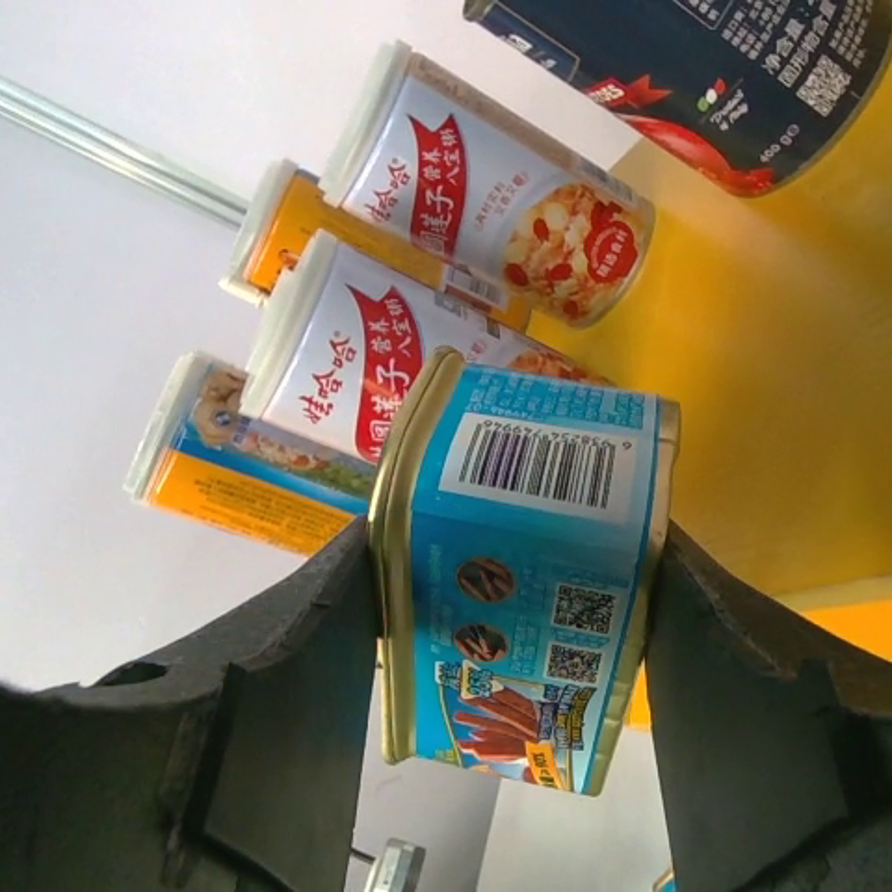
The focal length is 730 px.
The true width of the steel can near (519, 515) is 48 mm.
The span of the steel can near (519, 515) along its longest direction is 87 mm.
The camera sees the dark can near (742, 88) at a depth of 201 mm.
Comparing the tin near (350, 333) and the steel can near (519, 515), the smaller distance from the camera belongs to the steel can.
